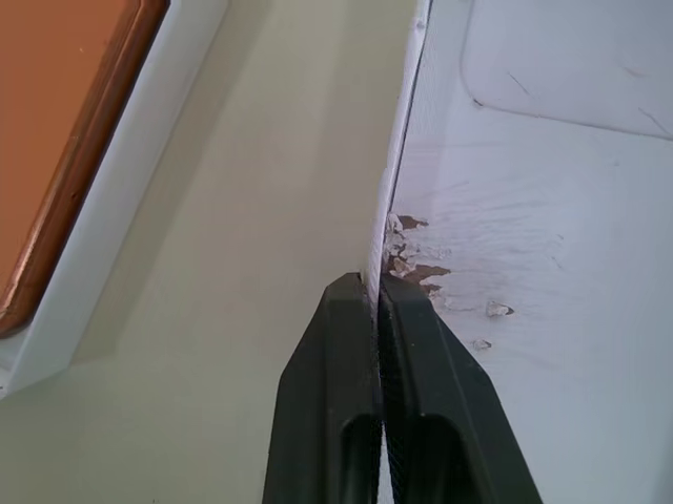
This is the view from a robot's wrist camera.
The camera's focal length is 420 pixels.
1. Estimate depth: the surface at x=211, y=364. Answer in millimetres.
113 millimetres.
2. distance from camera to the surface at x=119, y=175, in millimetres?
99 millimetres.
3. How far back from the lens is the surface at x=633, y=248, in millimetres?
108 millimetres.
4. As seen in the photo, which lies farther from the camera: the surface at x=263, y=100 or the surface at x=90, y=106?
The surface at x=263, y=100.
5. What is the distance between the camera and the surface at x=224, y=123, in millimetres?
117 millimetres.
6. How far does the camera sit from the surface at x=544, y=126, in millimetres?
111 millimetres.
